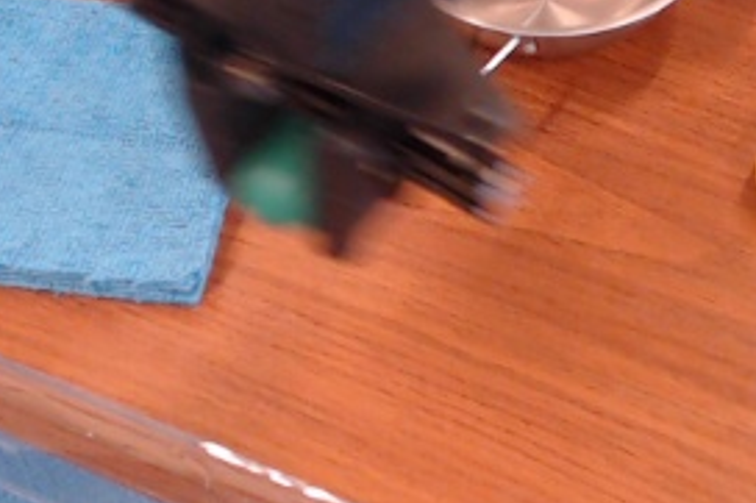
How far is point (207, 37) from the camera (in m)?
0.353
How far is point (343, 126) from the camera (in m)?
0.346
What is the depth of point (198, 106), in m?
0.365
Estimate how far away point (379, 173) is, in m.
0.342
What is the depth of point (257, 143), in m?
0.380
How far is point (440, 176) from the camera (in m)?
0.344
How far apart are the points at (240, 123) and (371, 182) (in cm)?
4.1
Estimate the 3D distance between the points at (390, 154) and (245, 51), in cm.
4.0
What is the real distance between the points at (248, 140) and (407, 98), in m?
0.061
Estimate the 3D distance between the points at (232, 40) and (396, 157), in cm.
4.3
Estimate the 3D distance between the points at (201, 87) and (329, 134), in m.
0.033
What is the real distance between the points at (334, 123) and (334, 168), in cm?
0.9
